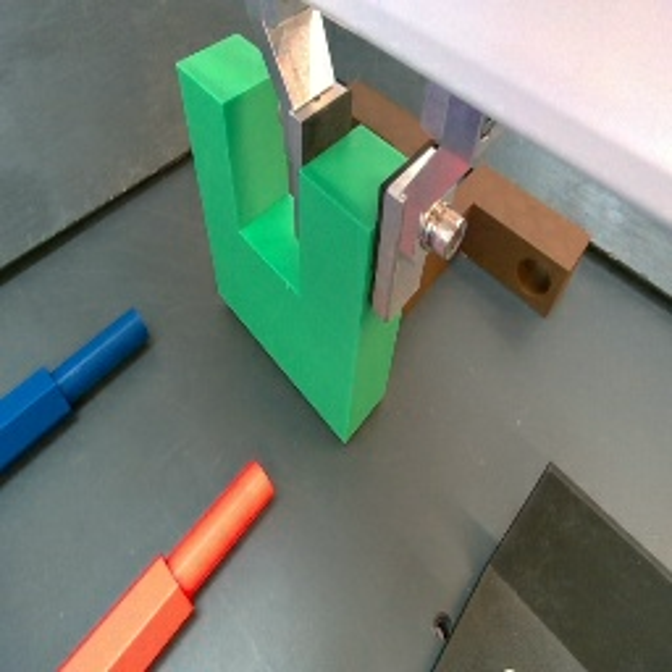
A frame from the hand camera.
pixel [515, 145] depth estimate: 284mm
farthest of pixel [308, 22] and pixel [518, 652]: pixel [518, 652]
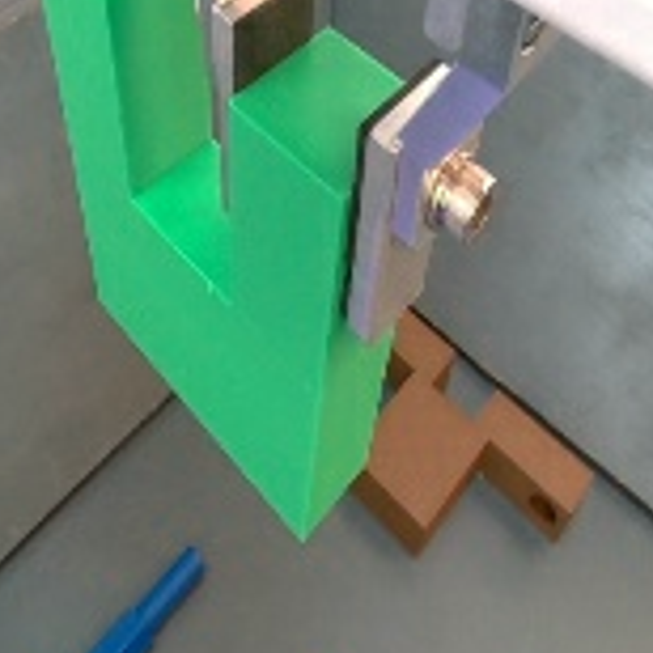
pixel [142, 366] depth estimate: 455mm
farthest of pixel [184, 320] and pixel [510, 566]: pixel [510, 566]
